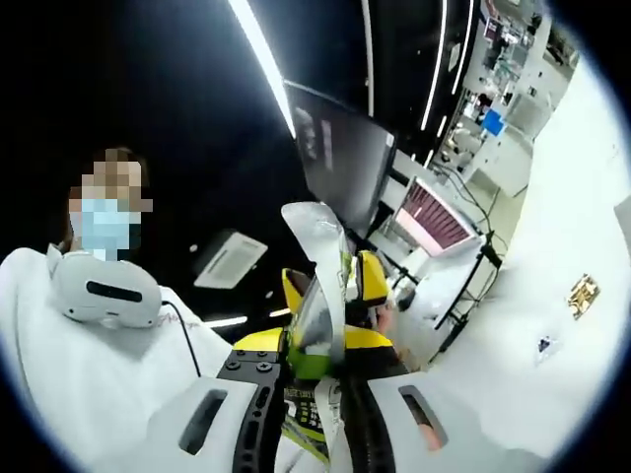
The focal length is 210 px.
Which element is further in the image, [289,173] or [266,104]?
[289,173]

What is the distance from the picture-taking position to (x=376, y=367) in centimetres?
7.0

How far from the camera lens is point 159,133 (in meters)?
1.270

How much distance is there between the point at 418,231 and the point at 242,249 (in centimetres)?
249.5

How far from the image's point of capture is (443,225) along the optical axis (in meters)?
0.504

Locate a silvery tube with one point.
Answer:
[316,296]

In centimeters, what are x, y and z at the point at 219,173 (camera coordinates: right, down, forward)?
(-97.0, -67.0, 197.5)

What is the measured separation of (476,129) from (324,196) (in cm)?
526.6

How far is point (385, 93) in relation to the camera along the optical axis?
2908 mm

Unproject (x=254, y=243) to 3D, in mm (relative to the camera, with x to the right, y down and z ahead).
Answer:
(-805, 88, 2885)

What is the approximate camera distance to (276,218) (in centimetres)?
303.3

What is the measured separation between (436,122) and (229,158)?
18.451 feet

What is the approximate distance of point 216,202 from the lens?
7.085ft

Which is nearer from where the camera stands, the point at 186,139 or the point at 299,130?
the point at 299,130

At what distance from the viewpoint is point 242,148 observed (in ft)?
6.414

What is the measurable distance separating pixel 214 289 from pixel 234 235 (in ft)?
3.647

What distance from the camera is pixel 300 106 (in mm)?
499

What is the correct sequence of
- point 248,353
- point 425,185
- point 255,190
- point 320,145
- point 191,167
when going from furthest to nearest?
point 255,190, point 191,167, point 320,145, point 425,185, point 248,353
